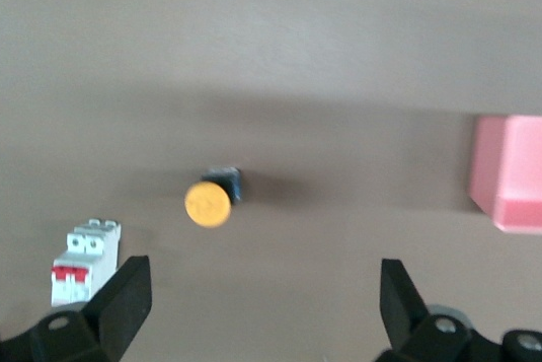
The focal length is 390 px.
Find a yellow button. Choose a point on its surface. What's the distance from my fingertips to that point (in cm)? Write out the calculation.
Where the fingertips would meet: at (269, 269), depth ≈ 16.4 cm
Yellow button: at (206, 200), depth ≈ 34.1 cm
Ahead = object depth - fingertip depth = 34.1 - 16.4 = 17.7 cm
Right of the fingertips ≈ -6.7 cm
Down from the fingertips ≈ 0.4 cm
Straight-line distance = √(ahead² + right² + down²) = √(17.7² + (-6.7)² + 0.4²) = 18.9 cm
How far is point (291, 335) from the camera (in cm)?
44.7
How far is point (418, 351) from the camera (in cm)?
9.5
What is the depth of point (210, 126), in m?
0.411
